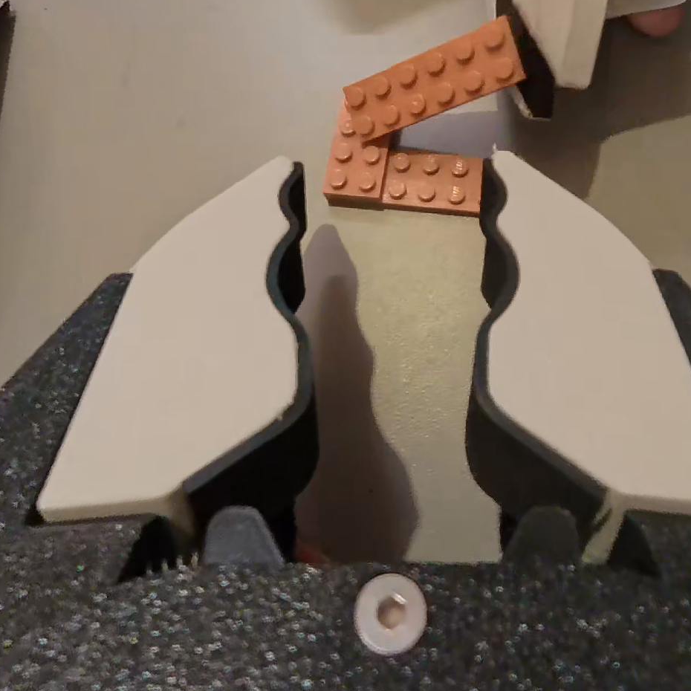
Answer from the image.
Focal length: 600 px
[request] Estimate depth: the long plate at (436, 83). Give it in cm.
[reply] 13.5 centimetres.
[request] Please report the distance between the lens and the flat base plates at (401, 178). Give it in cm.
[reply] 15.8 centimetres.
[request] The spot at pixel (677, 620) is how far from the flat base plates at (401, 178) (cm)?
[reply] 12.5 centimetres.
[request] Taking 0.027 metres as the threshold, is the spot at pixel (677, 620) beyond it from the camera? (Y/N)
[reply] Y.
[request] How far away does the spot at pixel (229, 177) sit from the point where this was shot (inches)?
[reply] 6.7 inches.
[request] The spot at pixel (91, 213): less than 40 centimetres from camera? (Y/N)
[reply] Y.
